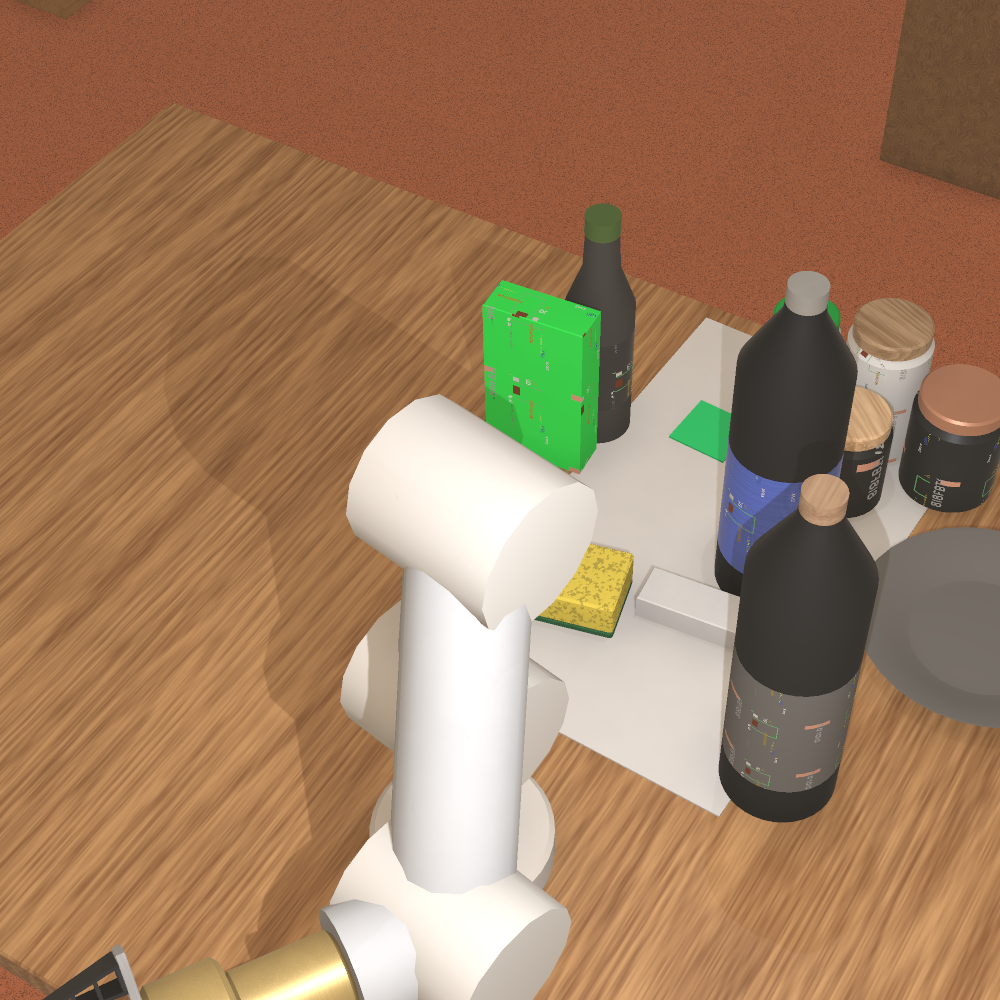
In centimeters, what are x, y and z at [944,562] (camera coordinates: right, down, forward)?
(36.6, 5.1, 148.2)

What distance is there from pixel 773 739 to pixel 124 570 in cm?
57.3

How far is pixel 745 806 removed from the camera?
4.357 ft

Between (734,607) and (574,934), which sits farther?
(734,607)

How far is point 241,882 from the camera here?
1302mm

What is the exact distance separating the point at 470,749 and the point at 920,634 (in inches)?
20.76

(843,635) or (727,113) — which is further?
(727,113)

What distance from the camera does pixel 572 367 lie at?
1.48 m

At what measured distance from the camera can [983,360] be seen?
2.97 meters

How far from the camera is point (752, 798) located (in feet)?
4.32

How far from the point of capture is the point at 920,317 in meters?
1.50

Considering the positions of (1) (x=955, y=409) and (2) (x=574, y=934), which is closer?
(2) (x=574, y=934)

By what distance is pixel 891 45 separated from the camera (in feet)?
11.78

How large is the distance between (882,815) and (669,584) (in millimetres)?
251

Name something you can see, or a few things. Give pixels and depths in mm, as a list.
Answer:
- bottle (797,657): 1183 mm
- jar (953,439): 1465 mm

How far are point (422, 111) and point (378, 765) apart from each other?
230.4 centimetres

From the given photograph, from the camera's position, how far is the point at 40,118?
347.2 cm

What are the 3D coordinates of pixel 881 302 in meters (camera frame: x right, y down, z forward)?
(0.319, -0.165, 1.508)
